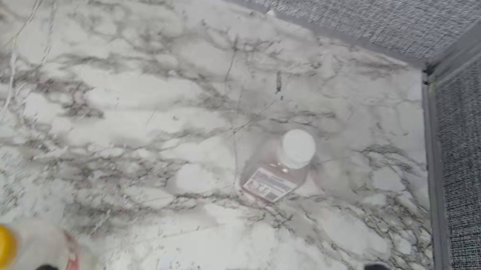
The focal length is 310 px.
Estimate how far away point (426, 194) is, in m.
0.536
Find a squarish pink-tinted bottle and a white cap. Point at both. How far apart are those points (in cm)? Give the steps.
Squarish pink-tinted bottle: at (275, 174), depth: about 38.3 cm
White cap: at (297, 145), depth: about 35.9 cm
Difference in the image plane: about 4.1 cm
Depth difference = 38.3 - 35.9 = 2.4 cm
Straight-line distance = sqrt(difference in the image plane^2 + depth difference^2) = sqrt(4.1^2 + 2.4^2) = 4.8 cm
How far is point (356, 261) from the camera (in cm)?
46.9
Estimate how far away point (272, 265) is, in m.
0.447
